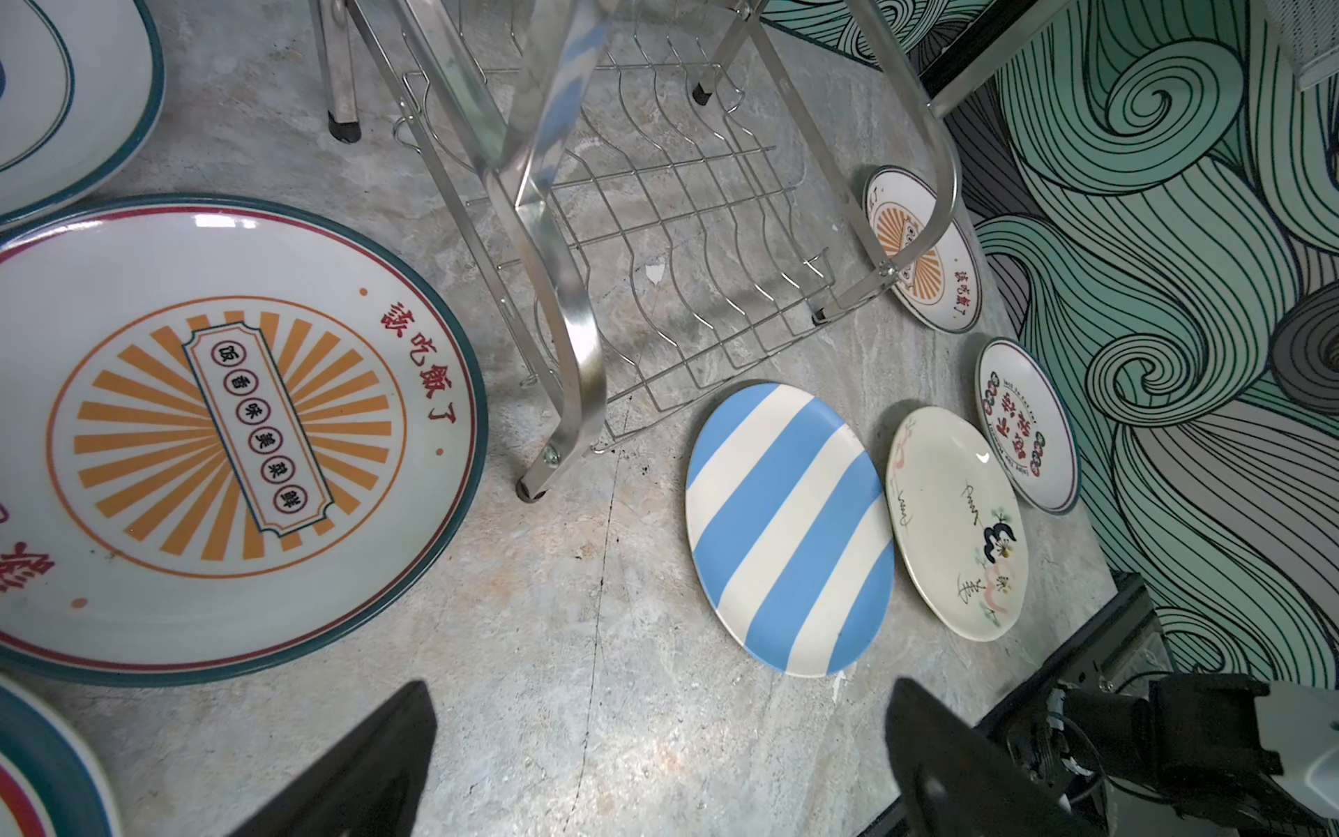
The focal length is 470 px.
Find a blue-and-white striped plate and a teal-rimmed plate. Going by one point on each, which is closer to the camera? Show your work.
Blue-and-white striped plate: at (783, 503), depth ≈ 36.3 cm
Teal-rimmed plate: at (244, 440), depth ≈ 21.6 cm
Depths: 21.6 < 36.3
Closer: teal-rimmed plate
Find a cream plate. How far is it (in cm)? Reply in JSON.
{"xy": [950, 495], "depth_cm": 46.8}
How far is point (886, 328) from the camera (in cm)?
49.7
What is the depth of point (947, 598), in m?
0.418
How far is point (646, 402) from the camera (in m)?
0.329
